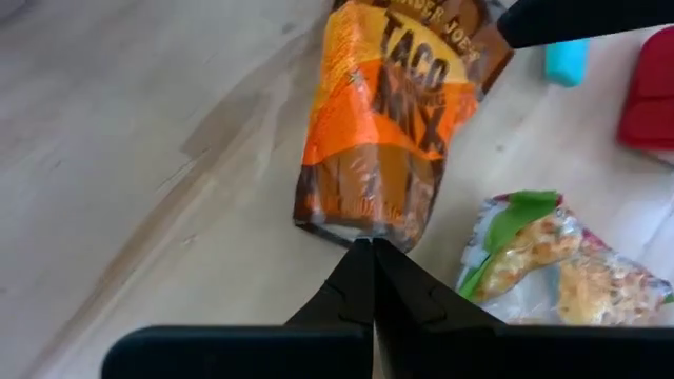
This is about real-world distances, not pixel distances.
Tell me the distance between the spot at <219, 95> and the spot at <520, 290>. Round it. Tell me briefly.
Around 13 cm.
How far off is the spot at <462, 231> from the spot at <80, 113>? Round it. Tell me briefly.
They're about 15 cm apart.
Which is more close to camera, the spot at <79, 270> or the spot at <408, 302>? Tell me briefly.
The spot at <408, 302>, it seems.
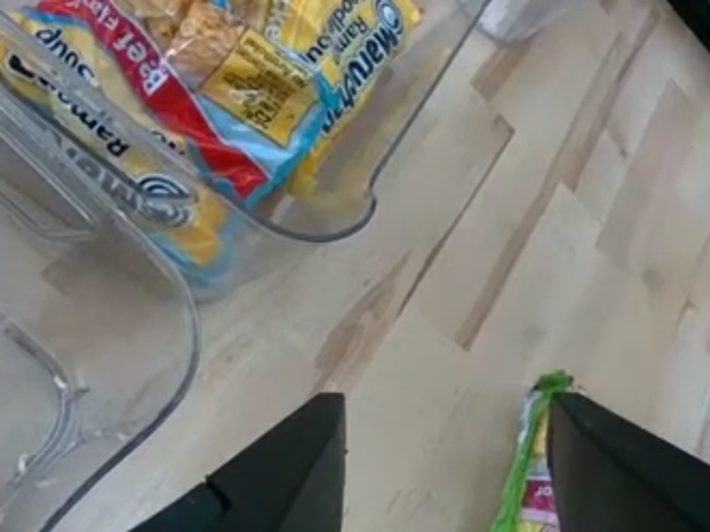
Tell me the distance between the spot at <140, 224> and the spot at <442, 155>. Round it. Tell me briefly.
Around 20 cm.
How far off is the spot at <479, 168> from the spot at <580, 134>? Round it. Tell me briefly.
They're about 11 cm apart.
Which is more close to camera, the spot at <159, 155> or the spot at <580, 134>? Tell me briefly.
The spot at <159, 155>, it seems.
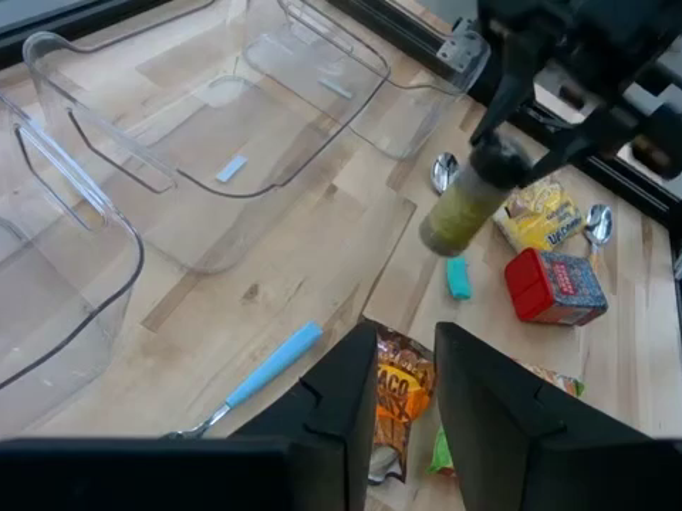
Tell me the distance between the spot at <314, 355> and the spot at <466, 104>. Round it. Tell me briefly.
Around 47 cm.
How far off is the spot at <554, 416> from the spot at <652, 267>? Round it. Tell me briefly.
They're about 67 cm apart.
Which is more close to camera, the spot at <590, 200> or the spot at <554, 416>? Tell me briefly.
The spot at <554, 416>, it seems.
